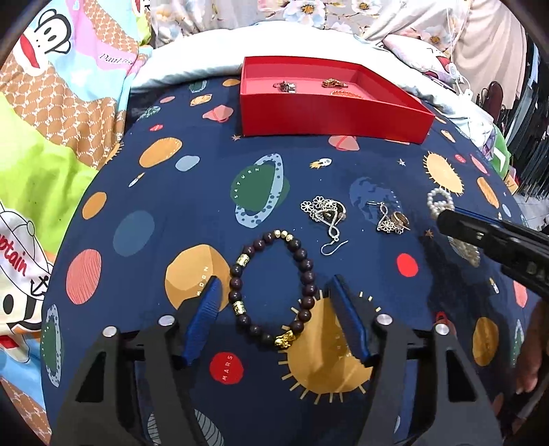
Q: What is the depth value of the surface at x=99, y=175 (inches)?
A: Approximately 7.1 inches.
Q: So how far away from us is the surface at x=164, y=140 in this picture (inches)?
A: Close to 8.4 inches.
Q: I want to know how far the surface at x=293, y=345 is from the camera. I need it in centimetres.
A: Looks like 10.2 centimetres.
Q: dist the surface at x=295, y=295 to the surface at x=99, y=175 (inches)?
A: Close to 9.8 inches.
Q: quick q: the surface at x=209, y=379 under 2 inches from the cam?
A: no
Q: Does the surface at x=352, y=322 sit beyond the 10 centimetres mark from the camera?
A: no
